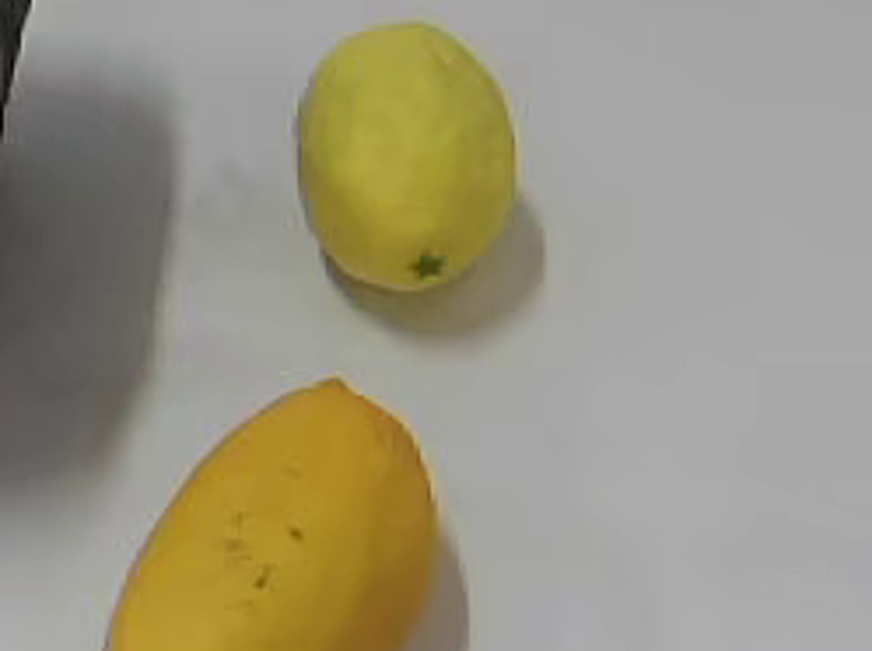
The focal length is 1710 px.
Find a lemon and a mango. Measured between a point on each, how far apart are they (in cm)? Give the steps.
Lemon: at (411, 152), depth ≈ 44.7 cm
Mango: at (267, 607), depth ≈ 36.3 cm
Difference in the image plane ≈ 12.2 cm
Depth difference = 44.7 - 36.3 = 8.4 cm
Straight-line distance = √(difference in the image plane² + depth difference²) = √(12.2² + 8.4²) = 14.8 cm
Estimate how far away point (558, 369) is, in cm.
46.5
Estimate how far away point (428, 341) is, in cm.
47.4
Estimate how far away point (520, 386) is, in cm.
46.2
